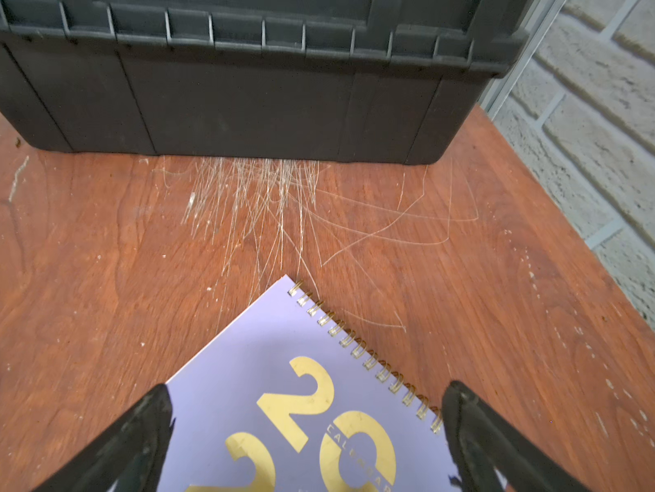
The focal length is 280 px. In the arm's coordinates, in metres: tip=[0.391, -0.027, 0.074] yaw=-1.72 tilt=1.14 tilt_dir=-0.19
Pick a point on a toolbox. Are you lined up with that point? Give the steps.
Toolbox: pixel (227, 94)
Spot straight below the gripper: (302, 422)
Gap right in the image ~ -0.065 m
Gap up in the image ~ 0.187 m
Image right, in the arm's axes = (cos(yaw), sin(yaw)) = (cos(-1.72), sin(-1.72)) = (-0.149, -0.989)
Image up, in the arm's axes = (-sin(yaw), cos(yaw)) = (0.989, -0.149)
Move = gap right * image right + gap up * image up = -0.065 * (-0.149, -0.989) + 0.187 * (0.989, -0.149) = (0.195, 0.036) m
Target = tip + move = (0.391, -0.027) + (0.195, 0.036) = (0.586, 0.009) m
Distance to move = sqrt(0.195**2 + 0.036**2) = 0.198 m
Lined up (within 0.02 m)? 0.198 >= 0.02, so no
